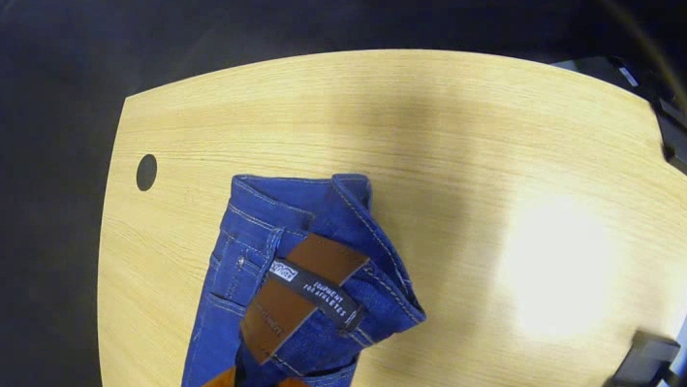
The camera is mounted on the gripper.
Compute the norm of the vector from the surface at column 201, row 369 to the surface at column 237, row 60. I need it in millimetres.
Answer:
585 millimeters.
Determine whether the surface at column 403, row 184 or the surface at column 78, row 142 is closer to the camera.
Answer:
The surface at column 403, row 184.
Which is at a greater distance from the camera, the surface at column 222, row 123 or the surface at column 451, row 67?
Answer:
The surface at column 222, row 123.
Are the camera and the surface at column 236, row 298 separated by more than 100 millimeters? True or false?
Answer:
True.
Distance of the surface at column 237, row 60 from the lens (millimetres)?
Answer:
531 millimeters.
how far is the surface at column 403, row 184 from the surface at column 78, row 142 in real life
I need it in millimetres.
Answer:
462 millimeters.
